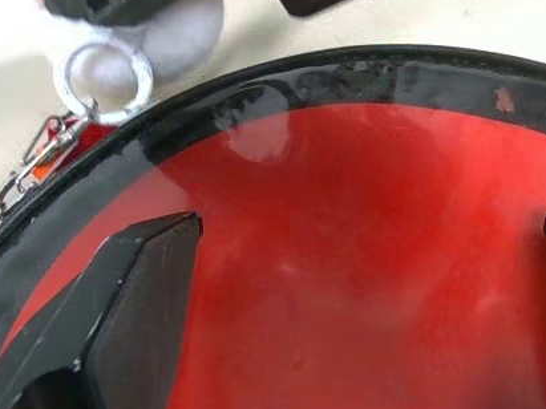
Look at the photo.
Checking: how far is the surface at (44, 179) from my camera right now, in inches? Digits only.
5.5
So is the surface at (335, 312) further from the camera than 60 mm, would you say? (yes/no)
yes
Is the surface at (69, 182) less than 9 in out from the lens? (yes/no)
yes
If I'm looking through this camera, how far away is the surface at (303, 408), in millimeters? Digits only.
92
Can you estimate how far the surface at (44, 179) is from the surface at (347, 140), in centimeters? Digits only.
7.8
